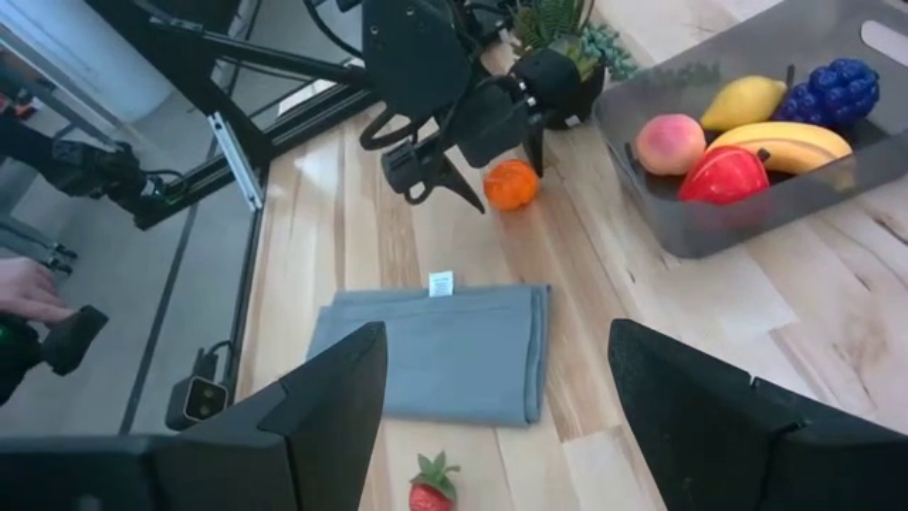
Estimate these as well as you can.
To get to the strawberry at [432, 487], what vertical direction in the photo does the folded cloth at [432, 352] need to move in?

Down.

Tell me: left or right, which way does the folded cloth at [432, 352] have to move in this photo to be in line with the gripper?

Right.

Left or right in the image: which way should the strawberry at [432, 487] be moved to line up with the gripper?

Right.

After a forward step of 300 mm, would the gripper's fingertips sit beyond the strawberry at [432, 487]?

Yes.

